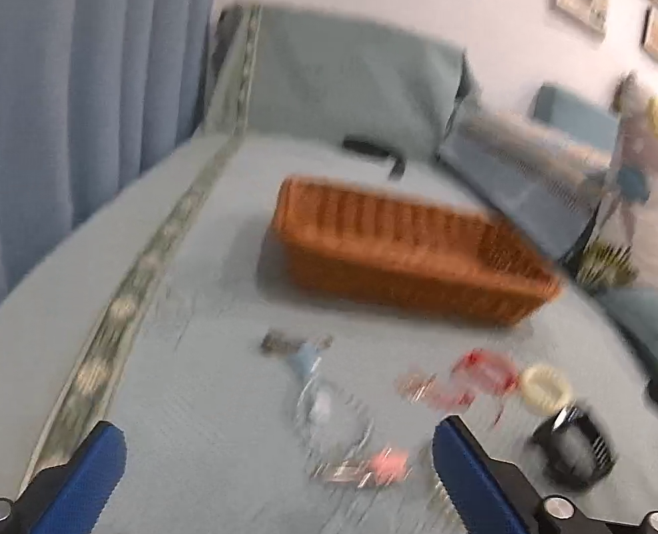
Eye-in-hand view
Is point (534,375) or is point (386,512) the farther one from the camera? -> point (534,375)
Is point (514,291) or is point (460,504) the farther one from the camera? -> point (514,291)
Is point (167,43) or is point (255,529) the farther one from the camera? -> point (167,43)
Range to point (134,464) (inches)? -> 7.5 inches
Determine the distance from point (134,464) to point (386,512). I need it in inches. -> 5.8 inches
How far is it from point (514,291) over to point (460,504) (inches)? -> 11.5 inches
